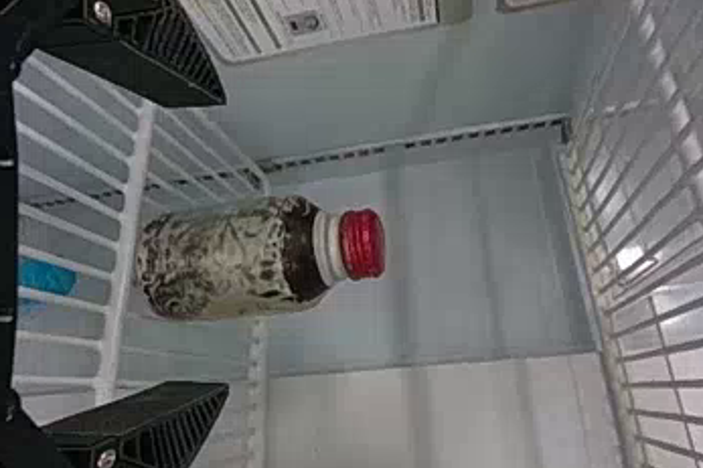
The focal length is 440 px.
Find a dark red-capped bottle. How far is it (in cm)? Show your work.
Position in the image: (227, 258)
Endpoints: (137, 267), (383, 245)
Size in pixels = √((383 - 137)² + (267 - 245)²) = 247 px
True size ≈ 13.0 cm
Distance = focal length × true size / size in pixels = 440 × 13.0 / 247 = 23.2 cm
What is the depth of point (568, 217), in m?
0.372
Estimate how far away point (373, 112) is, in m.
0.348
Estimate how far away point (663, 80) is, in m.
0.203
